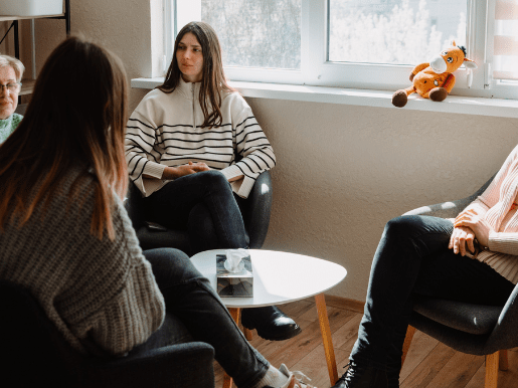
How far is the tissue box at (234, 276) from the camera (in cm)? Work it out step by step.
Endpoints: (234, 250), (234, 297)
True size ≈ 13.7 cm
Size in pixels = 297 − 250 = 47 px
Focal length ≈ 820 px
Depth = focal length × true size ÷ size in pixels = 820 × 13.7 ÷ 47 = 239.0 cm
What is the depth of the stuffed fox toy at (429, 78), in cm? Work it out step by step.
Endpoints: (399, 107), (461, 45)
True size ≈ 33.1 cm
Size in pixels = √((461 − 399)² + (107 − 45)²) = 88 px
Depth = focal length × true size ÷ size in pixels = 820 × 33.1 ÷ 88 = 308.4 cm
